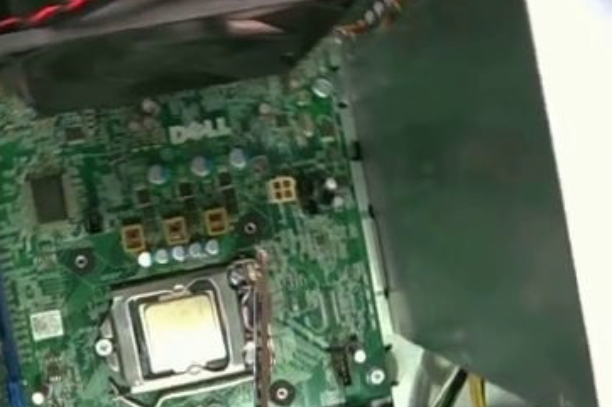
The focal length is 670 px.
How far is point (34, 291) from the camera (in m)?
0.29
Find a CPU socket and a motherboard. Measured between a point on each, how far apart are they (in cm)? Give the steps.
CPU socket: at (174, 328), depth ~ 28.9 cm
Motherboard: at (19, 281), depth ~ 28.9 cm
Difference across the image ~ 7.0 cm
Depth difference = 28.9 - 28.9 = 0.0 cm
Straight-line distance = sqrt(difference across the image**2 + depth difference**2) = sqrt(7.0**2 + 0.0**2) = 7.0 cm
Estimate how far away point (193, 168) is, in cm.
28.9
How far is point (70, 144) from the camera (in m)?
0.29
